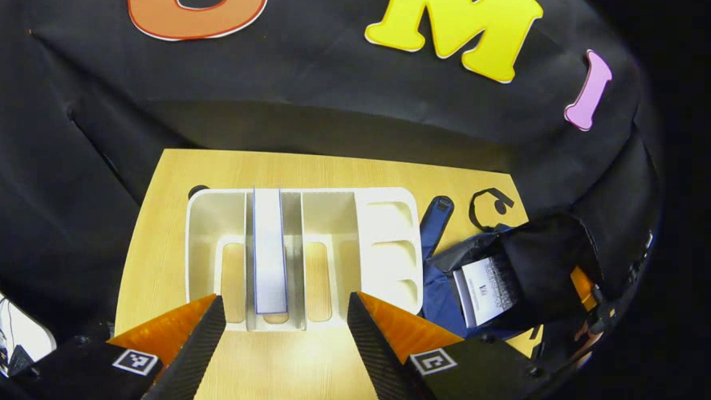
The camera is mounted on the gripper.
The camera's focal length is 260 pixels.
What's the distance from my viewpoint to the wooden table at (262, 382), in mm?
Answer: approx. 307 mm
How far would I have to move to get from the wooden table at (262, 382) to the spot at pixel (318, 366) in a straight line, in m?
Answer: approx. 0.105 m
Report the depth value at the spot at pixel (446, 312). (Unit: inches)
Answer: approx. 18.1 in
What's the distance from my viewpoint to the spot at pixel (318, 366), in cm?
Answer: approx. 35.7 cm
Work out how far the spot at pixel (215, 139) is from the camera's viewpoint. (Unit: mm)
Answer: approx. 513 mm
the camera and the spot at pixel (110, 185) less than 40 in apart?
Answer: yes
